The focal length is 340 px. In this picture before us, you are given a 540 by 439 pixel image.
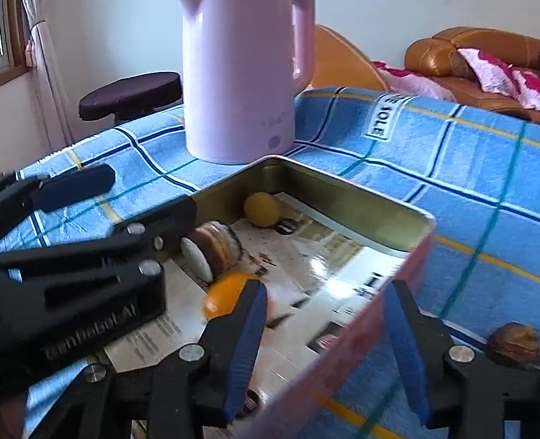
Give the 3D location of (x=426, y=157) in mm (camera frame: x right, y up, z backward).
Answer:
(159, 63, -316)

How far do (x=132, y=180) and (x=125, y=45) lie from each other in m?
1.919

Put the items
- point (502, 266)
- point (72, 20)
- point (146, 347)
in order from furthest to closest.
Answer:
1. point (72, 20)
2. point (502, 266)
3. point (146, 347)

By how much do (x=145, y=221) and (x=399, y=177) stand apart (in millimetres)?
261

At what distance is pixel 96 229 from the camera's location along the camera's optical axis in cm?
29.0

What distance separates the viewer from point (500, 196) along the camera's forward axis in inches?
10.32

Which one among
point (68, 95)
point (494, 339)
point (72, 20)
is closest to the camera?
point (494, 339)

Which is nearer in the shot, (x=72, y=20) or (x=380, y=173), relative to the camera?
(x=380, y=173)

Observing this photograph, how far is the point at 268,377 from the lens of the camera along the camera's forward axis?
166 mm

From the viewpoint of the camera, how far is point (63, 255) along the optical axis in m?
0.102

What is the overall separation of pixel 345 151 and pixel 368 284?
8.03 inches

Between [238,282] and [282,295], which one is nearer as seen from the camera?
[238,282]

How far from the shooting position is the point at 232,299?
176 millimetres

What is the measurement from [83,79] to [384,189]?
7.187 feet

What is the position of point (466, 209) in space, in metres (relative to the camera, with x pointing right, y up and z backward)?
(0.176, 0.008, -0.267)

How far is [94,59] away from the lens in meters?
1.772

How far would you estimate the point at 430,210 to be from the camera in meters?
0.272

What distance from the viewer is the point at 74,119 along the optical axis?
1.788m

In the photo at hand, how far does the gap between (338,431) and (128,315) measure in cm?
11.1

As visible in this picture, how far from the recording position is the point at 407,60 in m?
2.076

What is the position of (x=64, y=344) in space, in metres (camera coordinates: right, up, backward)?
(-0.060, -0.035, -0.078)

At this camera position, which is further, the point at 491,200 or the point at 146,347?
the point at 491,200

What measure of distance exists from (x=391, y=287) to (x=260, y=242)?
0.514 feet
